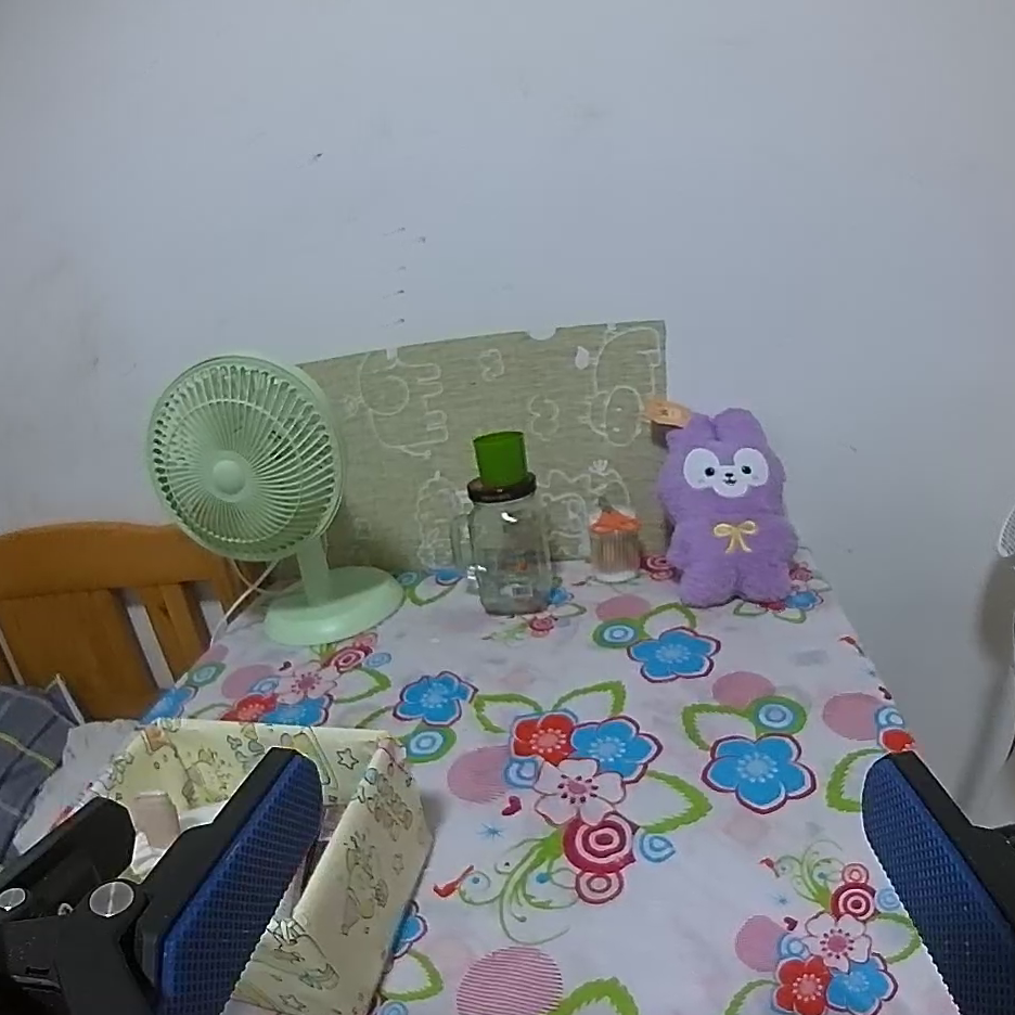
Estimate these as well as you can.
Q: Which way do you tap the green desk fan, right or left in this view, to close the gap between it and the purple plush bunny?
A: right
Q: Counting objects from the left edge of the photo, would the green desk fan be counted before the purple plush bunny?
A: yes
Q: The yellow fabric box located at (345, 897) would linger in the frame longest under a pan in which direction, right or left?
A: left
